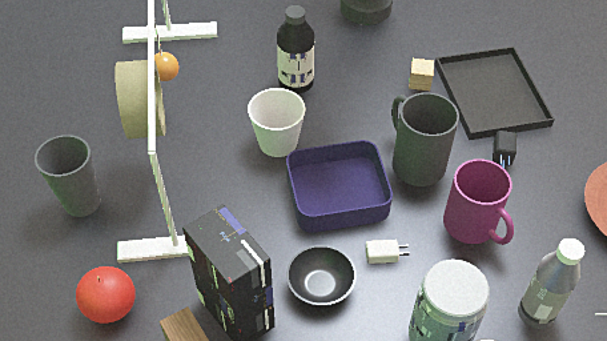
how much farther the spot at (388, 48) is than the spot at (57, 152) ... 26.2cm.
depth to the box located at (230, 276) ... 80.0cm.
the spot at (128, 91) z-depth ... 95.6cm.
